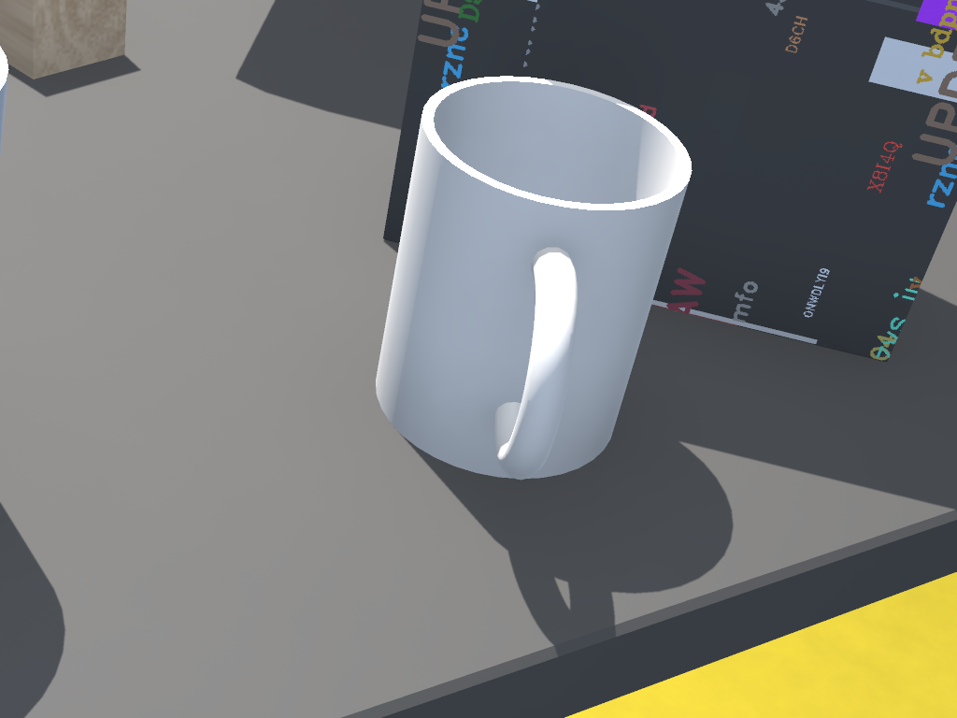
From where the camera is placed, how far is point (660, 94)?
424 mm

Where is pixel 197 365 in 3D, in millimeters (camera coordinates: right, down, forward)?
(-79, 2, 397)

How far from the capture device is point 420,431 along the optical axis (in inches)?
15.03

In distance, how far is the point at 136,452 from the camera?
363 mm

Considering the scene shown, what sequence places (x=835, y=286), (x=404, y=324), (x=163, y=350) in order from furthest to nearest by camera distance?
(x=835, y=286)
(x=163, y=350)
(x=404, y=324)

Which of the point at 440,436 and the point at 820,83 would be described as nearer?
the point at 440,436

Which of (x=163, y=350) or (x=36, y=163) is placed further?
(x=36, y=163)

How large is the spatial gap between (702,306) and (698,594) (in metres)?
0.13

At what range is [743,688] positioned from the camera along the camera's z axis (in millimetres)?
1510

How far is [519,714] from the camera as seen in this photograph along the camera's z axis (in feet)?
1.12

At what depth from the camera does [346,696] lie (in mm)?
311

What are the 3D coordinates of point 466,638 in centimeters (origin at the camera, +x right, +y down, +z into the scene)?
(-0.3, 6.5, 33.2)

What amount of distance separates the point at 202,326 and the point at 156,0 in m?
0.23

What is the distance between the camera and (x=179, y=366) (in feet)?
1.30

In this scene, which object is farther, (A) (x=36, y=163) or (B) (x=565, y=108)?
(A) (x=36, y=163)

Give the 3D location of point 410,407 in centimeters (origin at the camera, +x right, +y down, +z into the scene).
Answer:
(-1.8, 1.3, 38.1)

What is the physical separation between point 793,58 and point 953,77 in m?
0.05

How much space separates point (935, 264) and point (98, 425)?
0.32 metres

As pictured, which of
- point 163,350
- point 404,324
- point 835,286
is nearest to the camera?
point 404,324

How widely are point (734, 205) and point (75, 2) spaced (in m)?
0.25

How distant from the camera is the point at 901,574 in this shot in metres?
0.41

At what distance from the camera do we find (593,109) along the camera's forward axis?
38.8 cm

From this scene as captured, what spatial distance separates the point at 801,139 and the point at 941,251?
136 millimetres
